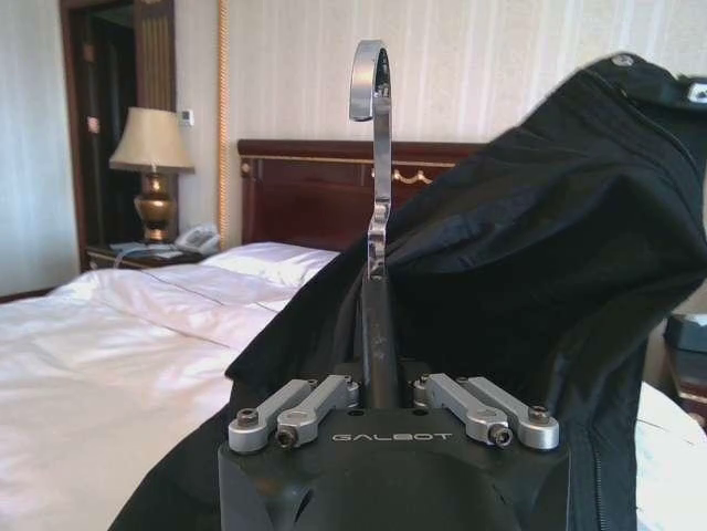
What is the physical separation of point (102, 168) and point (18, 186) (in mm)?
547

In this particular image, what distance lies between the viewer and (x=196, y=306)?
4.106 feet

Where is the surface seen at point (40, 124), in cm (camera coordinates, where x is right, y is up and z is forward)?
(-223.7, 104.0, 304.7)

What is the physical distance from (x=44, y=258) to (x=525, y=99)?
3392 mm

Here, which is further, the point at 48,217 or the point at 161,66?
the point at 48,217

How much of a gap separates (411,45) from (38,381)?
1.773 metres

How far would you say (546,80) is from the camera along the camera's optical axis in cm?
162.6

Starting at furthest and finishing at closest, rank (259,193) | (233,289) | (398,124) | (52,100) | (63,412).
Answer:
(52,100), (259,193), (398,124), (233,289), (63,412)

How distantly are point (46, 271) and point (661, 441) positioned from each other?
12.454ft

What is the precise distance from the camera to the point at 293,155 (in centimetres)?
214.8

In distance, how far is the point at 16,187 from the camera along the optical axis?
297.7cm

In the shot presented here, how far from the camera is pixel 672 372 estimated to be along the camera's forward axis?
3.915 ft

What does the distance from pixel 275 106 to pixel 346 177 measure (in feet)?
1.943

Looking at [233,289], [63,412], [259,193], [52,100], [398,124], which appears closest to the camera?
[63,412]

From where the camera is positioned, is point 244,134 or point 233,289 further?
point 244,134

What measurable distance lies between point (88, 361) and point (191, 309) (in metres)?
0.303

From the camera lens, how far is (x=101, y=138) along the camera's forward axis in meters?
3.266

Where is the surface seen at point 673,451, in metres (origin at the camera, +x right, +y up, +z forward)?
(0.517, -0.294, 0.704)

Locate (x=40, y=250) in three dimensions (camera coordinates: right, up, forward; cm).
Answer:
(-232.9, 15.3, 317.4)

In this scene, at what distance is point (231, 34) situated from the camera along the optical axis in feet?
7.588

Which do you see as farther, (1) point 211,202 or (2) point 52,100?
(2) point 52,100

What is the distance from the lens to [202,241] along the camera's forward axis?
7.652 ft

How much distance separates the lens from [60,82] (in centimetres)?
310.6
